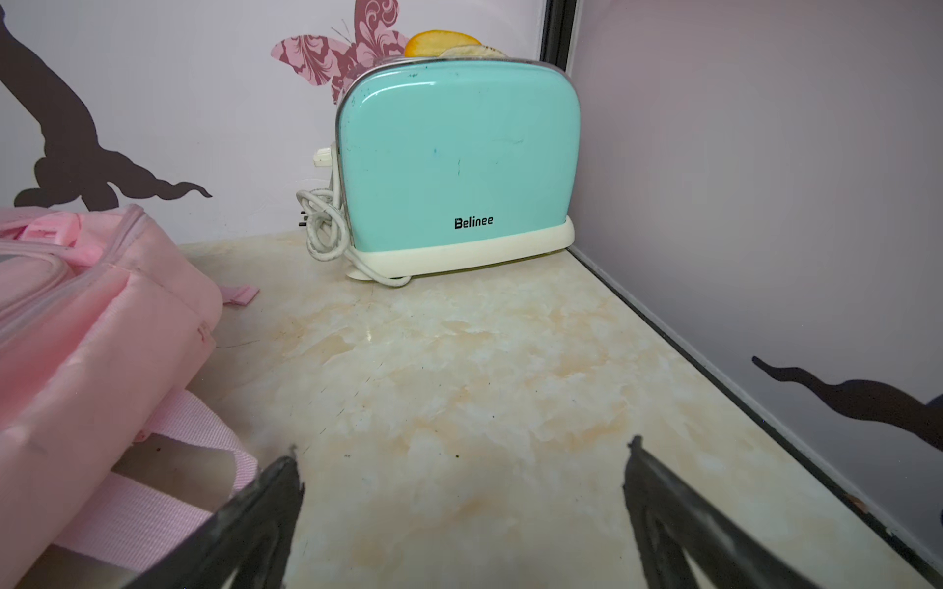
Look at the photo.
<question>Imagine arms parked at each side of the frame. Which arm, right or left, would need to stretch more to reach the pink backpack located at [109, 309]?
[A] right
[B] left</question>
<answer>A</answer>
<question>If the left half of the photo were blacked out, could you still see the part of the pink backpack located at [109, 309]?
[A] yes
[B] no</question>
<answer>B</answer>
